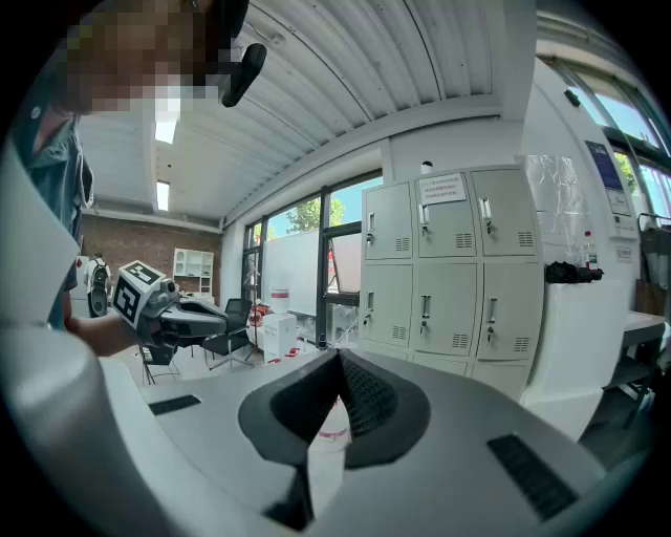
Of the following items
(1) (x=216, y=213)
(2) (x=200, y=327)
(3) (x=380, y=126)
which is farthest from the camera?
(1) (x=216, y=213)

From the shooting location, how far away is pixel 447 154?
40.23 inches

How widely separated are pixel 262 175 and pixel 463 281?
3.002 metres

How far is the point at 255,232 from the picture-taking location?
139.91 inches

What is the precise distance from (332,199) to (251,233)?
8.605 ft

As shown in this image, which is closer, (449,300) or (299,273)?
(449,300)

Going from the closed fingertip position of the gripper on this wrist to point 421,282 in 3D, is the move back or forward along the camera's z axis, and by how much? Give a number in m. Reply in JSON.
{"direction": "forward", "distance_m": 0.616}

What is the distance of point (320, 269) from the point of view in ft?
6.861

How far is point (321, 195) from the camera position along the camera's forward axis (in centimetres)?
216.9

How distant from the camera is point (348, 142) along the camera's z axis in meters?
1.503

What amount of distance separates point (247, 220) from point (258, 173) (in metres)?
1.543

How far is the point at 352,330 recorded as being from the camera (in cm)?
193.8

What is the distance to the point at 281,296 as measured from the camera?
5.827 feet

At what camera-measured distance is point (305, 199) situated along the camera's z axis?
246.0cm

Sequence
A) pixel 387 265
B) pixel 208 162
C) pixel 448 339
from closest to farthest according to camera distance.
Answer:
pixel 448 339 → pixel 387 265 → pixel 208 162

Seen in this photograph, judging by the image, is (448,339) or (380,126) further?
(380,126)

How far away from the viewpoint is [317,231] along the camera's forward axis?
2.271m

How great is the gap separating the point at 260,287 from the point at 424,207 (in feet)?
10.730

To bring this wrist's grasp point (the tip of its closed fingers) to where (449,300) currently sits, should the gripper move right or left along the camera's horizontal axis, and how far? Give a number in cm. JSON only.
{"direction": "right", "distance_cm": 52.3}

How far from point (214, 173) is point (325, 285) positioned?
2.637 m

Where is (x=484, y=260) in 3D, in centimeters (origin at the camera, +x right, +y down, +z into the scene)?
(65.4, -4.5, 55.4)

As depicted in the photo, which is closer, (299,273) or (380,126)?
(380,126)

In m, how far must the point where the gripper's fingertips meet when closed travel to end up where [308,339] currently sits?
2.339

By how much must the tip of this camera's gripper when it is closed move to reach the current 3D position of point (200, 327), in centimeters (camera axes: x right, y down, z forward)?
(-19.6, 3.1, 7.8)

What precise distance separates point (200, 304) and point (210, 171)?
3.025 m

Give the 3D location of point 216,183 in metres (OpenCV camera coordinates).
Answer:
(-2.232, -1.619, 2.279)

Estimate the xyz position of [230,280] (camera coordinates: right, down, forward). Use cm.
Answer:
(-267.9, 24.3, 350.8)
